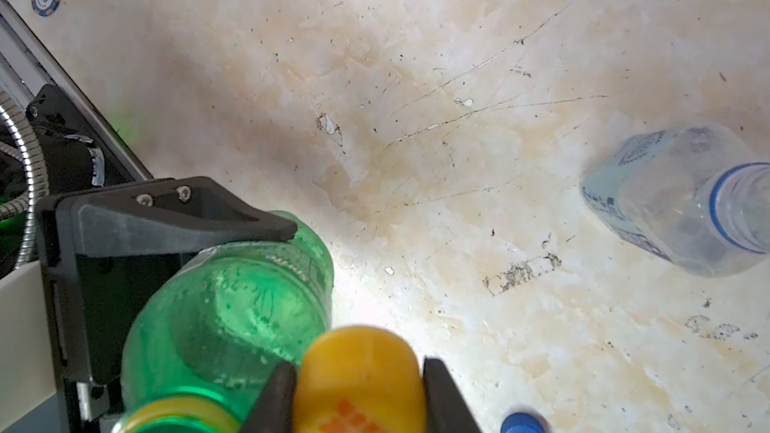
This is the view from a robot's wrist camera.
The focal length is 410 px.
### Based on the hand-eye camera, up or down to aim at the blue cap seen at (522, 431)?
down

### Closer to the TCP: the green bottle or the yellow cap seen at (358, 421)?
the yellow cap

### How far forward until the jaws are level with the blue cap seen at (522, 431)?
120 mm

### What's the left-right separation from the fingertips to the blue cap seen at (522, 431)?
right: 114 mm

